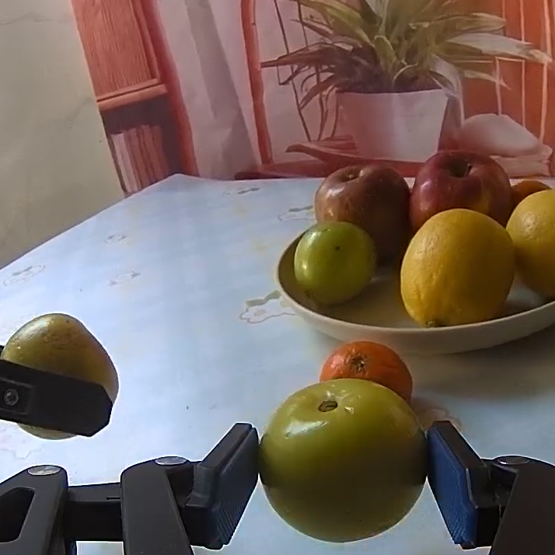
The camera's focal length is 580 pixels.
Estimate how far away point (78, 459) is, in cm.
25.2
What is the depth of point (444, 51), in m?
0.58
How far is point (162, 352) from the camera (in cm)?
32.9
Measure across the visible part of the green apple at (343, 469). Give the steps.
True size ≈ 4.0 cm
Edge pixels: (335, 378), (351, 542)
Size in pixels = √((351 − 335)² + (542 − 378)²) = 165 px
